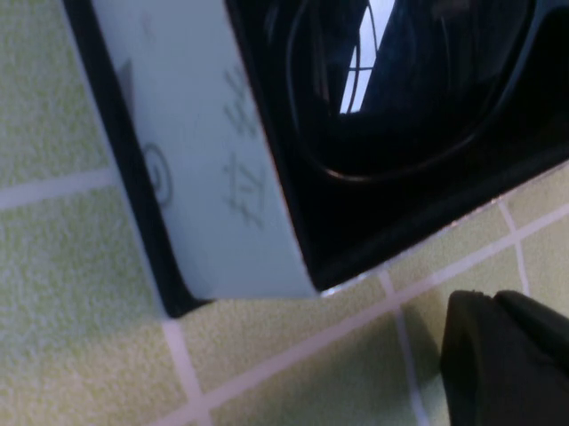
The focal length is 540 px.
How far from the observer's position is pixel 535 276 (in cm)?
14.7

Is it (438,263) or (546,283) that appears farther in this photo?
(546,283)

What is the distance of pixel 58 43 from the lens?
3.44 inches

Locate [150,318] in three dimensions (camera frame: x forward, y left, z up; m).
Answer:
(0.090, 0.022, -0.017)

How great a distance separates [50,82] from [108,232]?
2.6cm

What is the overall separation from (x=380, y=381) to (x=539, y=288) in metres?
0.06

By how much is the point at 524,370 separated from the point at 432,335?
43 millimetres

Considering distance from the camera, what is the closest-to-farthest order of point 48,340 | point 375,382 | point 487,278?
point 48,340 < point 375,382 < point 487,278

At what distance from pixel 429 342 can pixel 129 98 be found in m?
0.08

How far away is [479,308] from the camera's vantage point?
0.333 ft

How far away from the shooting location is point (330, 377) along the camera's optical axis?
10.7 centimetres

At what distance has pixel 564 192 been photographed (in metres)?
0.16

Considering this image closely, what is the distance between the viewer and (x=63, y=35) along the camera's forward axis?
3.46 inches

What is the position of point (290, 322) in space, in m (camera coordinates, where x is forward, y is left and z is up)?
(0.104, -0.002, -0.020)

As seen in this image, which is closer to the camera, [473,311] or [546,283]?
[473,311]

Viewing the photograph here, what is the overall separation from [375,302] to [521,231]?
5.6 centimetres

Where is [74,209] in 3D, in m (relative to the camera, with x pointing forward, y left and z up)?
(0.086, 0.033, 0.002)

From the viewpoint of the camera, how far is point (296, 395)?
0.10m

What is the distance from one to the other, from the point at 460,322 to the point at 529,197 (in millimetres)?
65

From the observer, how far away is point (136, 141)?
0.09 meters

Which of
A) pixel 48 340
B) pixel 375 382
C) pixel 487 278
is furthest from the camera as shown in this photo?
pixel 487 278

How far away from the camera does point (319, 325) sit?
108 mm
